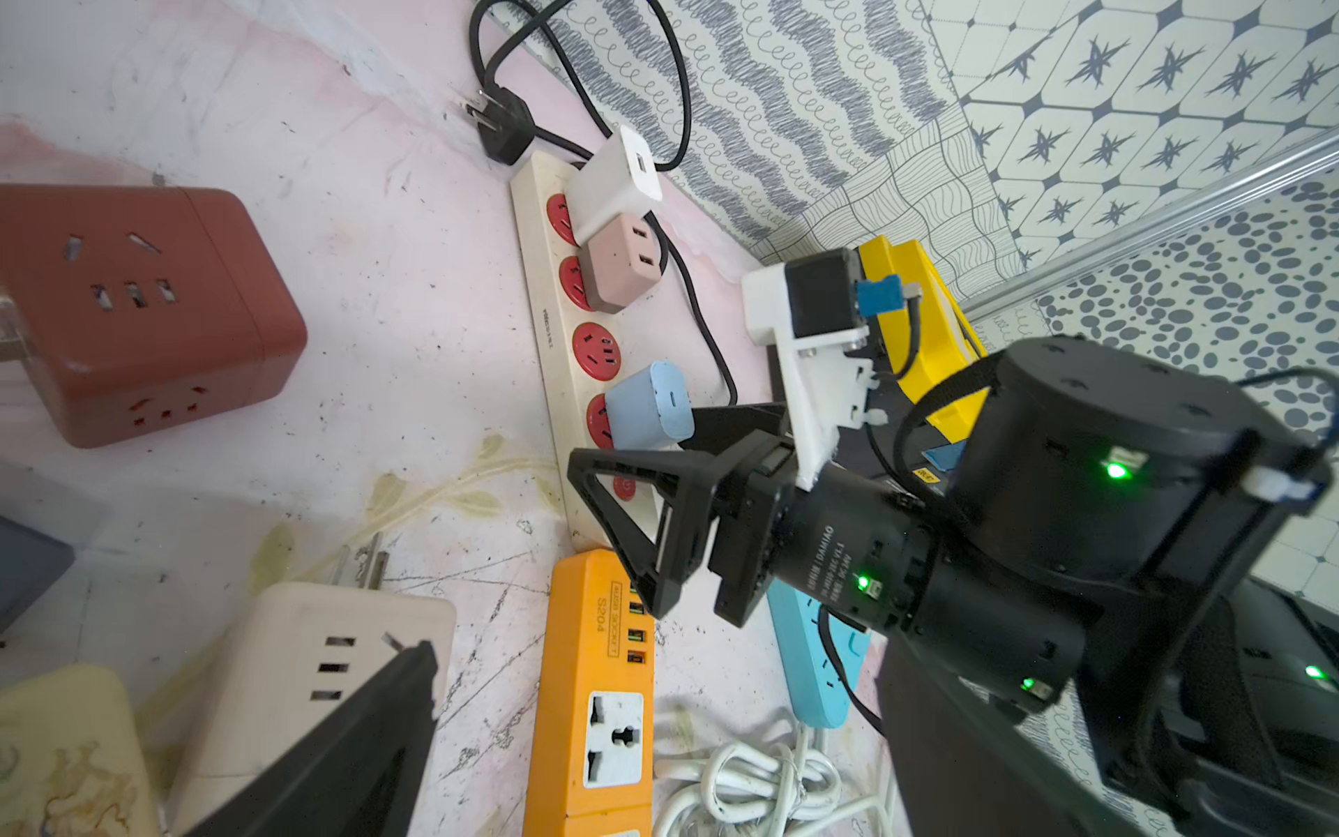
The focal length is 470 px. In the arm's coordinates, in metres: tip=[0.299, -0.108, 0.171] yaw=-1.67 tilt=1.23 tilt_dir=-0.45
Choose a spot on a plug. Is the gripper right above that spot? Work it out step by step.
Plug: pixel (621, 266)
Where the gripper would land: (393, 716)
Offset right in the image ~ 0.035 m
Offset up in the image ~ 0.208 m
Image right, in the arm's axes = (cos(yaw), sin(yaw)) = (cos(-1.67), sin(-1.67)) = (-0.099, -0.995)
Image up, in the arm's axes = (-sin(yaw), cos(yaw)) = (0.995, -0.099)
Move = offset right * image right + offset up * image up = 0.035 * (-0.099, -0.995) + 0.208 * (0.995, -0.099) = (0.203, -0.055) m
New position = tip + move = (0.299, -0.108) + (0.203, -0.055) = (0.502, -0.163) m
Distance to move = sqrt(0.203**2 + (-0.055)**2) = 0.210 m
Lined up (within 0.02 m)? 0.210 >= 0.02, so no
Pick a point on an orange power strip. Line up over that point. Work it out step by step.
Orange power strip: pixel (588, 797)
Where the gripper would land: (393, 716)
Offset right in the image ~ 0.078 m
Offset up in the image ~ -0.025 m
Image right, in the arm's axes = (cos(yaw), sin(yaw)) = (cos(-1.67), sin(-1.67)) = (-0.099, -0.995)
Image up, in the arm's axes = (-sin(yaw), cos(yaw)) = (0.995, -0.099)
Move = offset right * image right + offset up * image up = 0.078 * (-0.099, -0.995) + (-0.025) * (0.995, -0.099) = (-0.033, -0.075) m
New position = tip + move = (0.299, -0.108) + (-0.033, -0.075) = (0.266, -0.183) m
Distance to move = sqrt((-0.033)**2 + (-0.075)**2) = 0.082 m
Already lined up (within 0.02 m)? 0.082 >= 0.02, so no
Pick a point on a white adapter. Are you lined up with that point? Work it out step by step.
White adapter: pixel (616, 187)
Where the gripper would land: (393, 716)
Offset right in the image ~ 0.017 m
Offset up in the image ~ 0.249 m
Image right, in the arm's axes = (cos(yaw), sin(yaw)) = (cos(-1.67), sin(-1.67)) = (-0.099, -0.995)
Image up, in the arm's axes = (-sin(yaw), cos(yaw)) = (0.995, -0.099)
Move = offset right * image right + offset up * image up = 0.017 * (-0.099, -0.995) + 0.249 * (0.995, -0.099) = (0.246, -0.042) m
New position = tip + move = (0.299, -0.108) + (0.246, -0.042) = (0.545, -0.150) m
Distance to move = sqrt(0.246**2 + (-0.042)**2) = 0.250 m
Lined up (within 0.02 m)? 0.250 >= 0.02, so no
